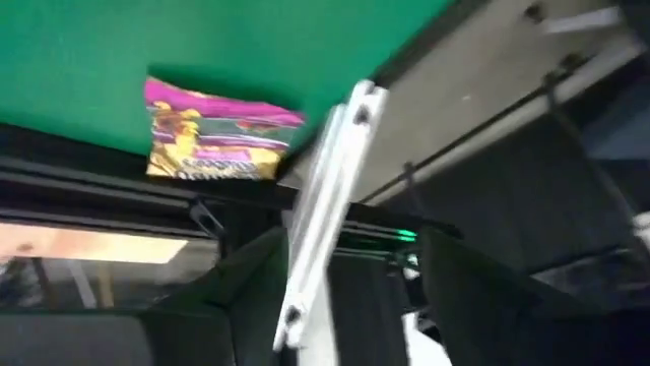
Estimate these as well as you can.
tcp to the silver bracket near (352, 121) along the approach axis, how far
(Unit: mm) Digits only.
100

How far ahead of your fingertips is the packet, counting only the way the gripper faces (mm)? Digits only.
103

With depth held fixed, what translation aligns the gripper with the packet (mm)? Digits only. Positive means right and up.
[-75, +15]

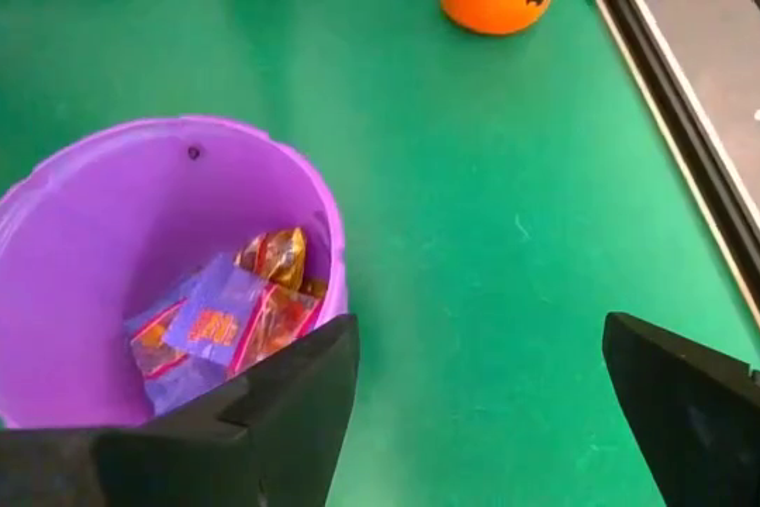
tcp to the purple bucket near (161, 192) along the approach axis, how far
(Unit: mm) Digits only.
185

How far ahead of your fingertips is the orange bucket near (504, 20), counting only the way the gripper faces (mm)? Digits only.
397

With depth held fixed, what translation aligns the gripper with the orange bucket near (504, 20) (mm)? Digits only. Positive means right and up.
[+44, +113]

